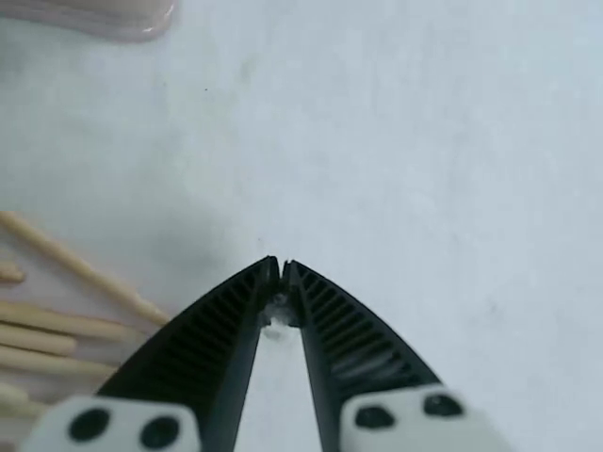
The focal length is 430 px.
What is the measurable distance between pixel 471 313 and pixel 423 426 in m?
0.15

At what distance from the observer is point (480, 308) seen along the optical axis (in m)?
0.21

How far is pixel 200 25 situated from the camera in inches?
8.04

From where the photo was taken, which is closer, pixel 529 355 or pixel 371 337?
pixel 371 337

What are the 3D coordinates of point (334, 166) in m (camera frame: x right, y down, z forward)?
(0.018, -0.026, 0.207)

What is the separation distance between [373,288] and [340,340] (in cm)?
10.2

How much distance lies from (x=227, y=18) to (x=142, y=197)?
9.9cm

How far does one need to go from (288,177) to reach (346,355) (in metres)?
0.12

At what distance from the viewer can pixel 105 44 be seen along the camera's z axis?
0.621 ft

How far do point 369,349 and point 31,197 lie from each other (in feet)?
0.47

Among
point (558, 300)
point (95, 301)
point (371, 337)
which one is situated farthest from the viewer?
point (558, 300)

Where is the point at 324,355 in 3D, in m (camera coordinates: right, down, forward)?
(0.006, 0.030, 0.096)

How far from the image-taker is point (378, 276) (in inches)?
7.91

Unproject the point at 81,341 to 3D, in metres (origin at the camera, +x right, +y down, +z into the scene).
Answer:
(-0.079, 0.045, 0.158)

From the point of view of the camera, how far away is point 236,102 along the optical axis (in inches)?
7.86

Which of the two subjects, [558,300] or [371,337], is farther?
[558,300]

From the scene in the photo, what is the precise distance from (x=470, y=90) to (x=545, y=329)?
13.4cm

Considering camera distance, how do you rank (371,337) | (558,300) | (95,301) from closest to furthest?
(371,337), (95,301), (558,300)

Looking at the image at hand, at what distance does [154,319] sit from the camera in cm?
16.7

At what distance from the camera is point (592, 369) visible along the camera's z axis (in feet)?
0.73

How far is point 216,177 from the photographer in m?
0.19

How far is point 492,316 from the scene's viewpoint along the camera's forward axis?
213mm
